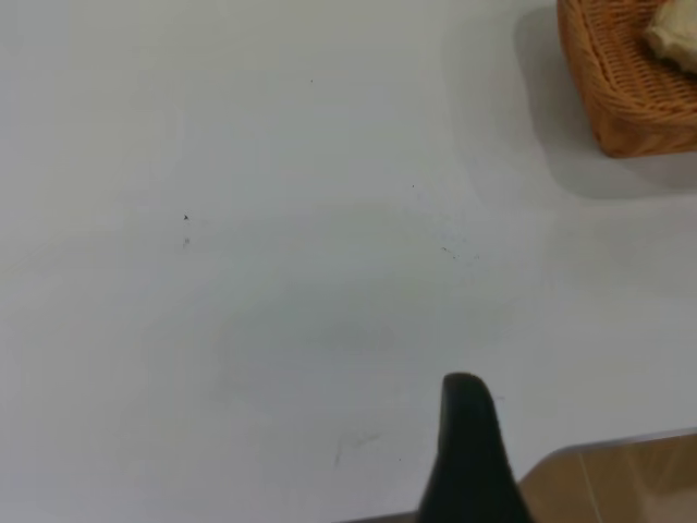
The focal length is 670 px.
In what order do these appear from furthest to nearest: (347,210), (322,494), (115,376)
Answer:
(347,210), (115,376), (322,494)

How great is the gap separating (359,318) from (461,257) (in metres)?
0.087

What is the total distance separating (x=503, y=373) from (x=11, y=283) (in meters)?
0.348

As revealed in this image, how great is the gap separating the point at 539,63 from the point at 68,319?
1.387 feet

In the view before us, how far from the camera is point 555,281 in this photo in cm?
47.2

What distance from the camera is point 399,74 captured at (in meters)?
0.564

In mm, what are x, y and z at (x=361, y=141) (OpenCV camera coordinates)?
(4, -103, 531)

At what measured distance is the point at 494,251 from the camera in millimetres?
483

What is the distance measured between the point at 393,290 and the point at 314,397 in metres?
0.094

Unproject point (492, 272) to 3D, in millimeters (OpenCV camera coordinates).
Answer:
(97, 2, 475)

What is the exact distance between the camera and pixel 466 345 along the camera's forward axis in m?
0.451

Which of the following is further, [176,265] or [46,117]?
[46,117]

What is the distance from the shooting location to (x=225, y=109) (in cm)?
54.8

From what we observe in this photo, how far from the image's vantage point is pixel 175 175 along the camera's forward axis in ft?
1.699

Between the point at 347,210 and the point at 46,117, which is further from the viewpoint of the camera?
the point at 46,117

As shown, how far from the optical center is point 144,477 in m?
0.416

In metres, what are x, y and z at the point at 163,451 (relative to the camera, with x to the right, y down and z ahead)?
(-0.121, 0.115, 0.422)

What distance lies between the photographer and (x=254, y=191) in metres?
0.510

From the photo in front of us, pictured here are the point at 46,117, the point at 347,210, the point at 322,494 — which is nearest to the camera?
the point at 322,494

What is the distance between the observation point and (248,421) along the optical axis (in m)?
0.430

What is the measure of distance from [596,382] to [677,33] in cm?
28.3

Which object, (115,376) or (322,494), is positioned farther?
(115,376)

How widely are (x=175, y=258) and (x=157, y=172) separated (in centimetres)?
7.9
